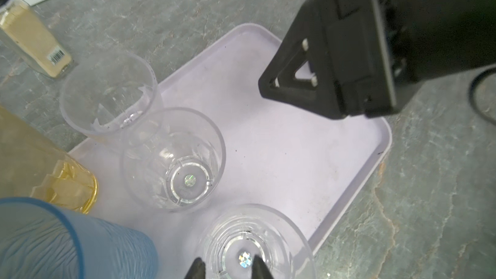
Would turning the camera right reduce the error in centring the spice jar at (2,10)?
no
Would someone who claims the spice jar at (2,10) lies right of the image centre be mistaken?
yes
